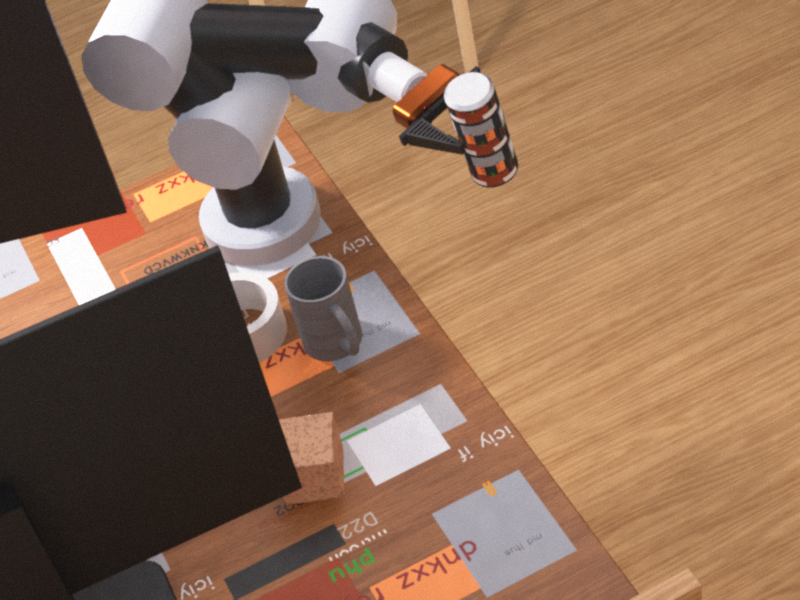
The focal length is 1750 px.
* **proximity winner the spot at (708, 301) vs the mug located at (323, 308):** mug located at (323, 308)
* **front-most of the box located at (315, 457), the spot at (691, 149):** box located at (315, 457)
* **the can located at (481, 129) depth from viewpoint (m):** 1.8
